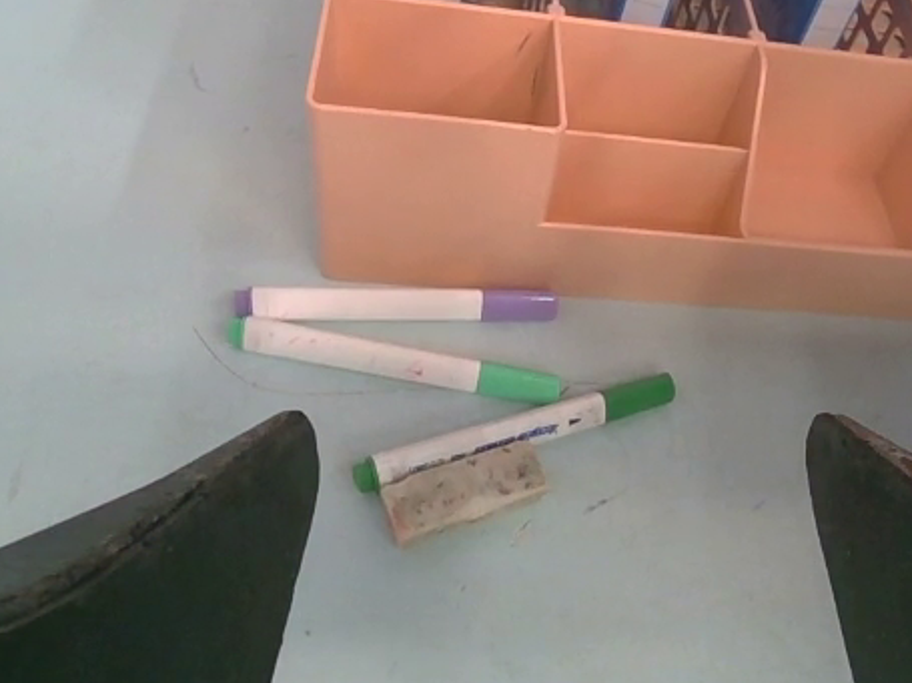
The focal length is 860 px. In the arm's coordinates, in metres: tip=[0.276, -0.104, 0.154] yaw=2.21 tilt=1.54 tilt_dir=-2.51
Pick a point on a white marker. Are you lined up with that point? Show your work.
White marker: at (622, 401)
Going straight down, the gripper lands at: (476, 679)
Error right in the picture ≈ 0.048 m
Error up in the picture ≈ 0.099 m
Picture right, in the arm's axes = (cos(yaw), sin(yaw)) = (cos(2.21), sin(2.21)) = (-0.597, 0.803)
Picture up, in the arm's axes = (-sin(yaw), cos(yaw)) = (-0.803, -0.597)
Move = error right × picture right + error up × picture up = 0.048 × (-0.597, 0.803) + 0.099 × (-0.803, -0.597) = (-0.108, -0.021) m
New position = tip + move = (0.276, -0.104) + (-0.108, -0.021) = (0.168, -0.125) m
Distance to move = √((-0.108)² + (-0.021)²) = 0.110 m
Lined up (within 0.02 m)? 0.110 ≥ 0.02, so no
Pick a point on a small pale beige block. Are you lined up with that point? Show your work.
Small pale beige block: at (451, 493)
Going straight down, the gripper lands at: (476, 679)
Error right in the picture ≈ -0.012 m
Error up in the picture ≈ 0.055 m
Picture right, in the arm's axes = (cos(yaw), sin(yaw)) = (cos(2.21), sin(2.21)) = (-0.597, 0.803)
Picture up, in the arm's axes = (-sin(yaw), cos(yaw)) = (-0.803, -0.597)
Move = error right × picture right + error up × picture up = -0.012 × (-0.597, 0.803) + 0.055 × (-0.803, -0.597) = (-0.037, -0.042) m
New position = tip + move = (0.276, -0.104) + (-0.037, -0.042) = (0.239, -0.146) m
Distance to move = √((-0.037)² + (-0.042)²) = 0.056 m
Lined up (within 0.02 m)? 0.056 ≥ 0.02, so no
